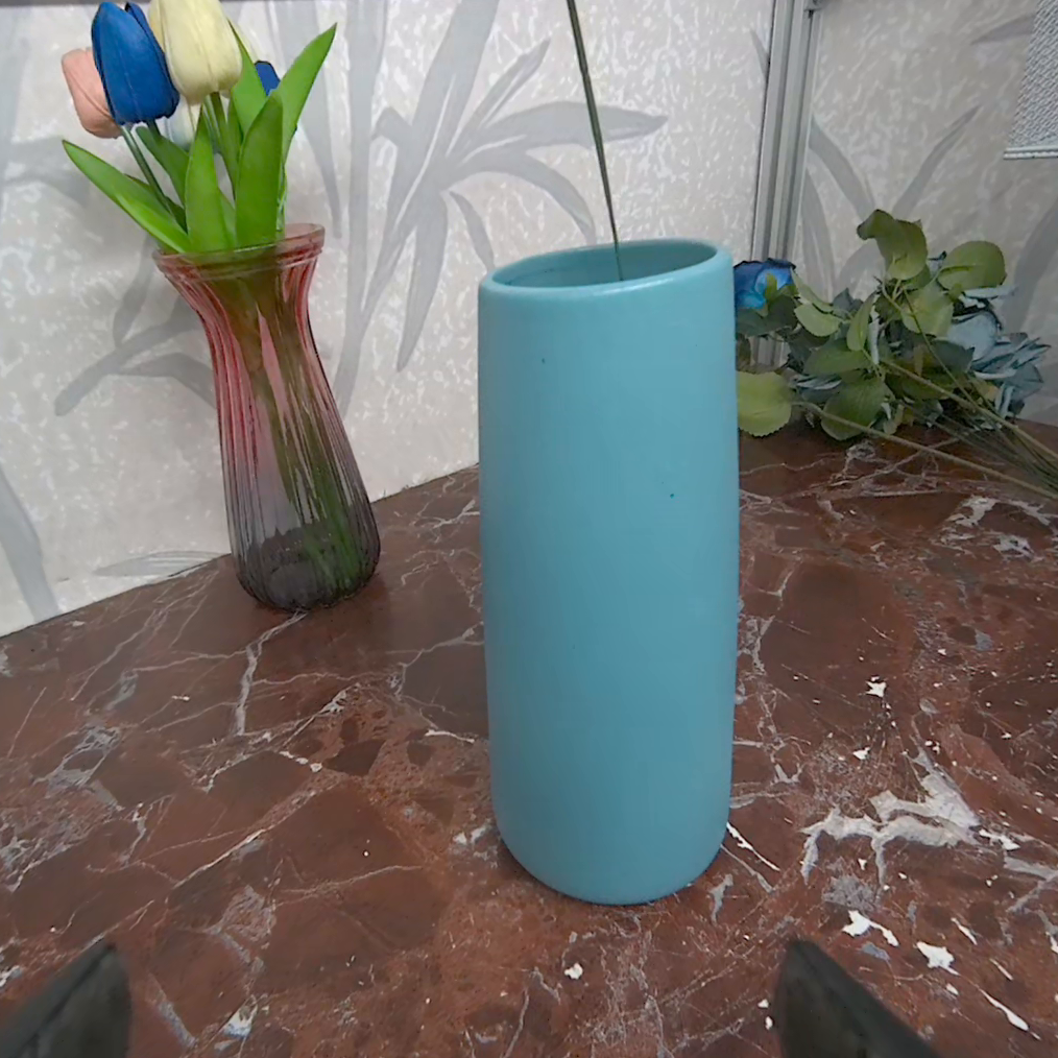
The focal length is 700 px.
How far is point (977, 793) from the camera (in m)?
0.305
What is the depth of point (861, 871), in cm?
28.0
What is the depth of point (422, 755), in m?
0.361
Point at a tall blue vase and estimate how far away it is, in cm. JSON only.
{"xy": [610, 397], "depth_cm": 18.9}
